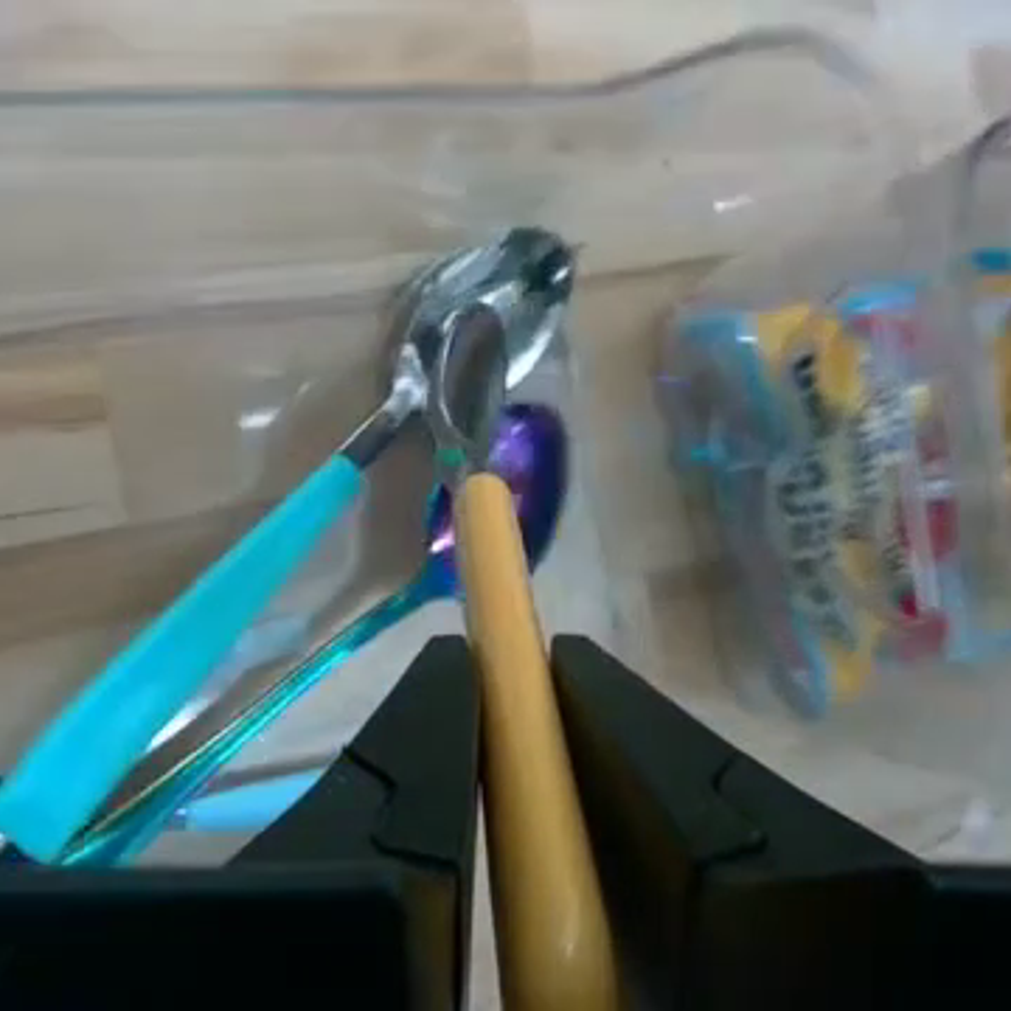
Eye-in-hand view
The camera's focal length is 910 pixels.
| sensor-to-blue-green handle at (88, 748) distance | 19.4 centimetres |
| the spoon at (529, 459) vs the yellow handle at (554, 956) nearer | the yellow handle |
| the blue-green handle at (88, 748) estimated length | 10.9 centimetres |
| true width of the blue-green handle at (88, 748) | 1.8 centimetres |
